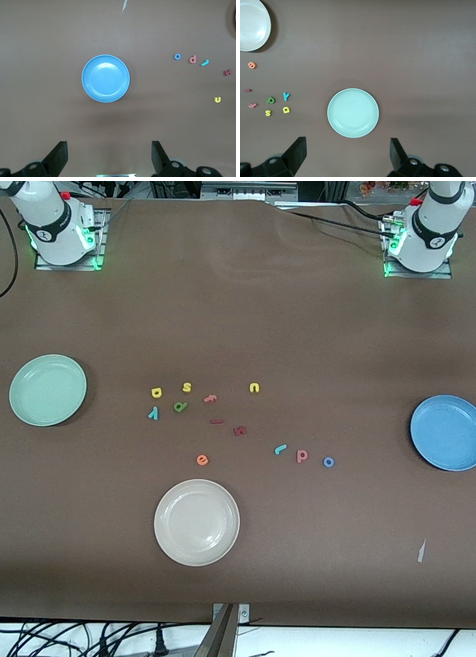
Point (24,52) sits 58.4 centimeters from the camera.
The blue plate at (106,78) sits 60.1 centimeters from the camera.
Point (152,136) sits 65.7 centimeters from the camera.
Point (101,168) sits 68.7 centimeters from the camera.
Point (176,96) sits 62.5 centimeters from the camera.
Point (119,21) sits 56.6 centimeters from the camera.
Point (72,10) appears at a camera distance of 55.7 centimeters.
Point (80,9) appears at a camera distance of 55.6 centimeters.
